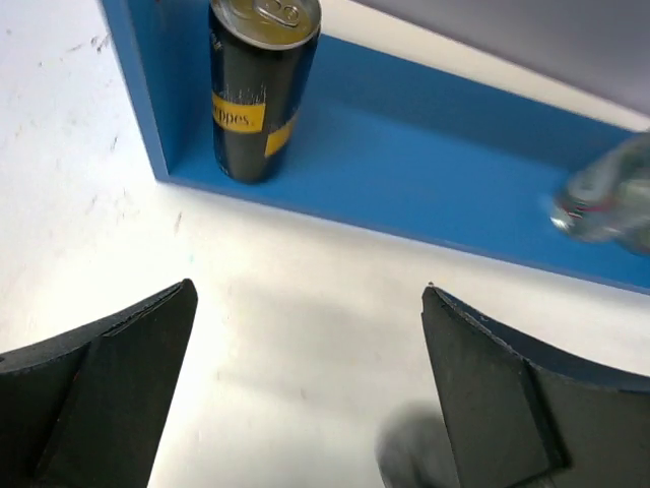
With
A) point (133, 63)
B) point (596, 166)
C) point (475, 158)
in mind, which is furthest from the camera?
point (475, 158)

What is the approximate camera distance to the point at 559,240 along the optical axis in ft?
1.251

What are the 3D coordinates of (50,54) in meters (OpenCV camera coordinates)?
(-0.233, -0.164, 0.335)

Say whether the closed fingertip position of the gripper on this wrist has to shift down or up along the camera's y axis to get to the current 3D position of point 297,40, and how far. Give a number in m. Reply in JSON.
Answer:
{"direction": "up", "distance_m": 0.121}

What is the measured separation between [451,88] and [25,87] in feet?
1.291

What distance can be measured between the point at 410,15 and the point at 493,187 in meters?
0.227

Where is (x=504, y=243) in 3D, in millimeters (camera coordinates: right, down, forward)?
(167, -3, 365)

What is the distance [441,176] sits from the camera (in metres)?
0.375

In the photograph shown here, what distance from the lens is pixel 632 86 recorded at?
0.475 metres

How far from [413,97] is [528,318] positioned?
241mm

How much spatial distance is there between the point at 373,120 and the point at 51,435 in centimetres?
35.9

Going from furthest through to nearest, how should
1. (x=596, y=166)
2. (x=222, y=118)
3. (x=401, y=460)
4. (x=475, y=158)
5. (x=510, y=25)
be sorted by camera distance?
(x=510, y=25)
(x=475, y=158)
(x=596, y=166)
(x=401, y=460)
(x=222, y=118)

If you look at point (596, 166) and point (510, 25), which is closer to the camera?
point (596, 166)

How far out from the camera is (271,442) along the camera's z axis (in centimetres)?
27.1

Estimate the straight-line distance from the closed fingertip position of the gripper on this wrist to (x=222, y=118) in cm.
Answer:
15.2

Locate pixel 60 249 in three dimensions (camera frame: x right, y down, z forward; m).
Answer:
(-0.189, 0.002, 0.282)

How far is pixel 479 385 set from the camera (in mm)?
95

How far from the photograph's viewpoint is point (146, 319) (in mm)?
109

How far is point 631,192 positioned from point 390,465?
278 mm

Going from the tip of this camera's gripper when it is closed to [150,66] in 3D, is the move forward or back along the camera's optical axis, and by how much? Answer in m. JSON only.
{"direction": "forward", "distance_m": 0.061}

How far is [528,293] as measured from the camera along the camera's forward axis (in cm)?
36.3

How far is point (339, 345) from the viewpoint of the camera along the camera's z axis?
0.306 m

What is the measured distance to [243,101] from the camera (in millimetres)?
228

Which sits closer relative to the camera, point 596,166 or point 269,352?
point 269,352

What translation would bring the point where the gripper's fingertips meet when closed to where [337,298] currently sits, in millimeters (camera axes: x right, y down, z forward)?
(17, 24, 169)

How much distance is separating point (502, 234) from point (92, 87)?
1.259 feet

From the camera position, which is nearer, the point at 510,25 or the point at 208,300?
the point at 208,300
